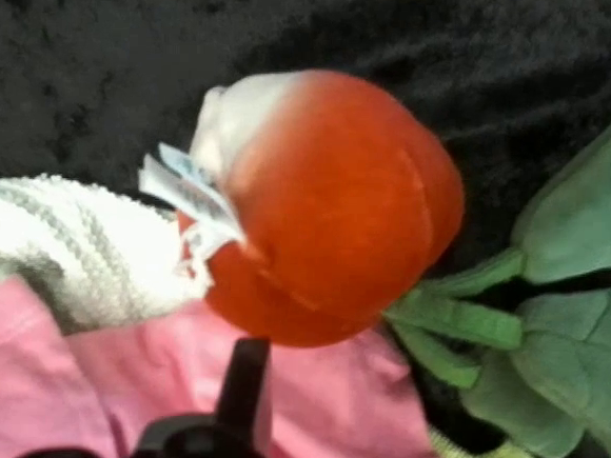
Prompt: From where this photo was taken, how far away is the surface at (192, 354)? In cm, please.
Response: 25.8

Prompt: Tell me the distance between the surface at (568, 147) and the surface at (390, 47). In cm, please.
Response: 6.9

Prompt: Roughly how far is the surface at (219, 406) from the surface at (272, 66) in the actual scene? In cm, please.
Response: 14.6

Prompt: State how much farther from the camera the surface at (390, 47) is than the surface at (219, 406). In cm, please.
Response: 11.9

